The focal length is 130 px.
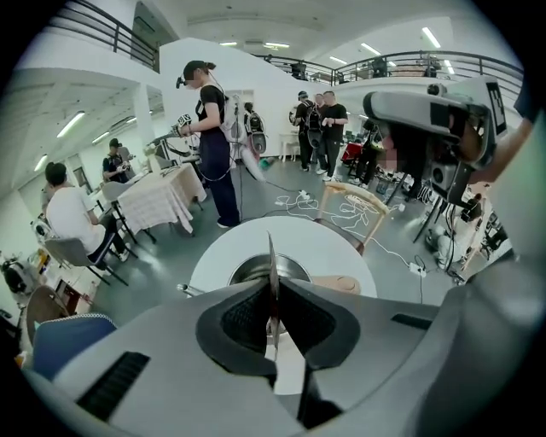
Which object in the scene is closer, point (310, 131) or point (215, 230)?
point (215, 230)

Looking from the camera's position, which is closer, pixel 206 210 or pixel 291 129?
pixel 206 210

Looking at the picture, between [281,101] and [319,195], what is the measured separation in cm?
325.1

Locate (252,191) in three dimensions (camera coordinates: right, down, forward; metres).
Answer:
(-0.369, -0.453, 2.276)

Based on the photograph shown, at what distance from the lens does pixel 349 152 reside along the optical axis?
264.8 cm

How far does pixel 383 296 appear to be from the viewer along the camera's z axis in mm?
850

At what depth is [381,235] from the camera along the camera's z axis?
4.379 feet

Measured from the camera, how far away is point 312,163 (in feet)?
10.680

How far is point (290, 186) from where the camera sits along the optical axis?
2354 millimetres

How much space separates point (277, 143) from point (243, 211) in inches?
117.64

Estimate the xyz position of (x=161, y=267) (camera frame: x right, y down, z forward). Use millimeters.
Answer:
(-1250, 570, 1122)

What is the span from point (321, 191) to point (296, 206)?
0.632 meters

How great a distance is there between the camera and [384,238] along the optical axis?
1.305 metres

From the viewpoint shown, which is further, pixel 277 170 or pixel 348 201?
pixel 277 170

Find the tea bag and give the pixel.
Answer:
(273, 273)

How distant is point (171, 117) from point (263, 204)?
11.432 feet

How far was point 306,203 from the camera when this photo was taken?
6.257 feet

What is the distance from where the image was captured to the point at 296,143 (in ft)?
11.725
